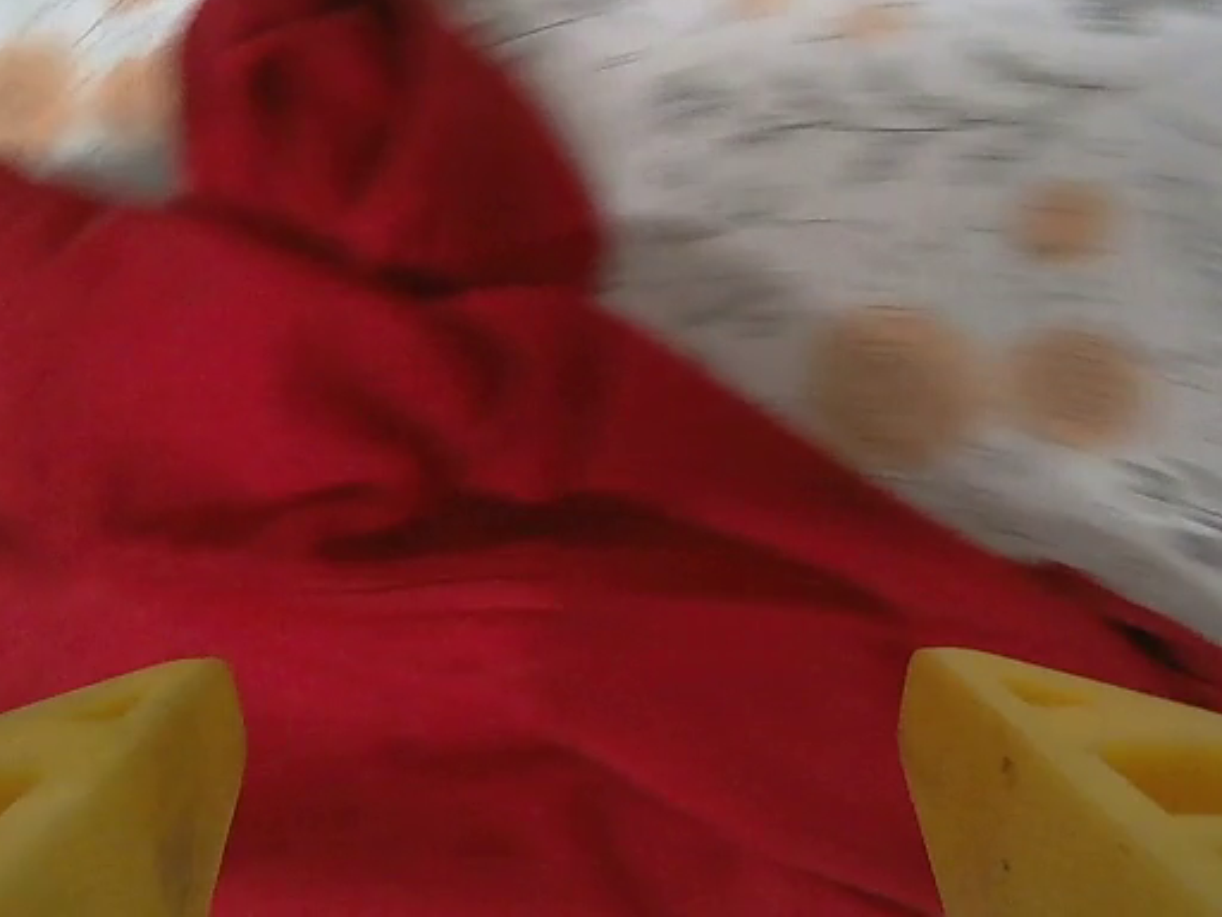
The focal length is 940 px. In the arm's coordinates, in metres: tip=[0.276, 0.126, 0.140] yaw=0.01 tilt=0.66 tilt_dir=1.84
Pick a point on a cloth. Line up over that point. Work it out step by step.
Cloth: pixel (566, 631)
Spot straight below the gripper: (659, 617)
Error right in the picture ~ -0.018 m
Error up in the picture ~ -0.002 m
Picture right, in the arm's axes = (cos(yaw), sin(yaw)) = (cos(0.01), sin(0.01)) = (1.000, 0.010)
Picture up, in the arm's axes = (-sin(yaw), cos(yaw)) = (-0.010, 1.000)
Move = error right * picture right + error up * picture up = -0.018 * (1.000, 0.010) + (-0.002) * (-0.010, 1.000) = (-0.018, -0.002) m
New position = tip + move = (0.276, 0.126) + (-0.018, -0.002) = (0.258, 0.124) m
Length of the move = sqrt((-0.018)**2 + (-0.002)**2) = 0.018 m
Lined up before the move (within 0.02 m)? 0.018 < 0.02, so yes
